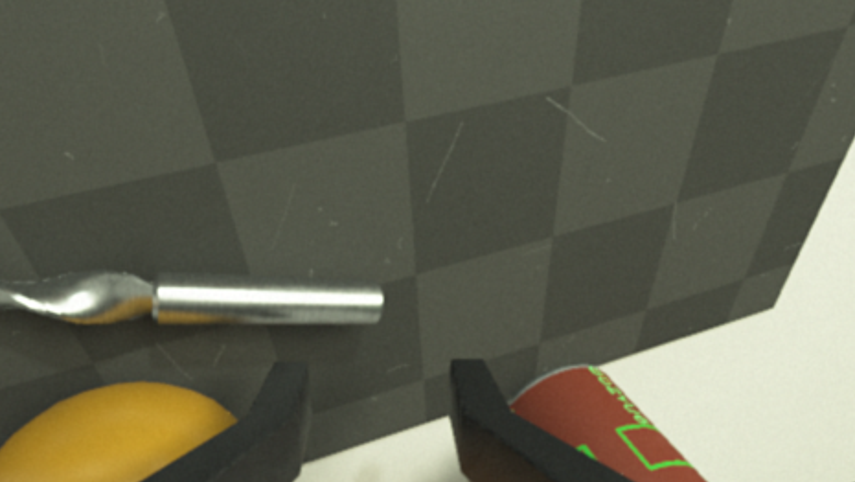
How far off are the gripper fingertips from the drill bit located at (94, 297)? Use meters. 0.069 m.
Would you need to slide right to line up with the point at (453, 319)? Yes.
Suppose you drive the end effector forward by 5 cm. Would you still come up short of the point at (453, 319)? No.
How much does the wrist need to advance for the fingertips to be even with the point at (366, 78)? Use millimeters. 15 mm.
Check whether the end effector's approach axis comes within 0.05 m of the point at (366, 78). No.
